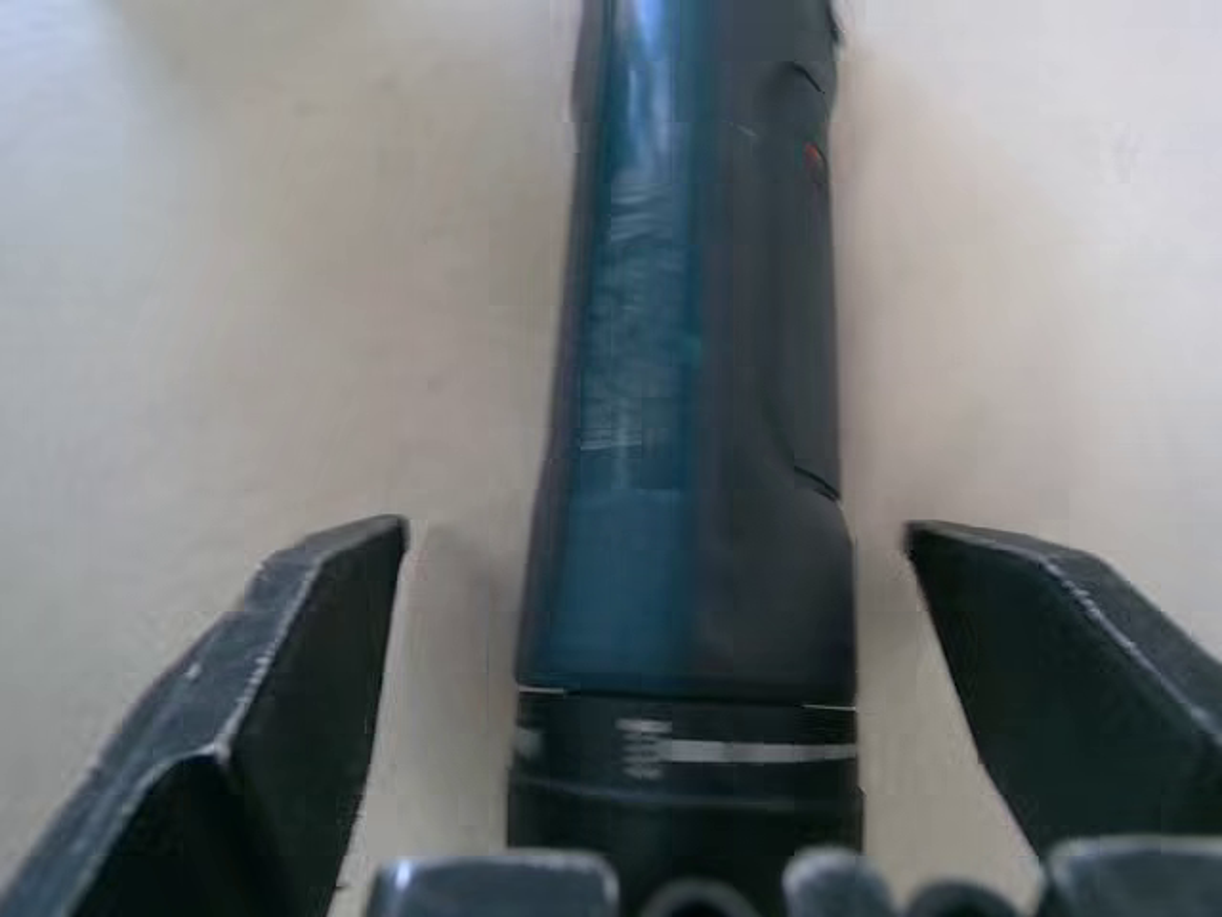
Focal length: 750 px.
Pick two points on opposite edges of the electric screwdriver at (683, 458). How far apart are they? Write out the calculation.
Physical size ≈ 3.5 cm
Endpoints: (545, 458), (839, 458)
Size in the image = 839 - 545 = 294 px
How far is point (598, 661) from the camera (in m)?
0.075
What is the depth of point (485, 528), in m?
0.110
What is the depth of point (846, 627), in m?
0.083
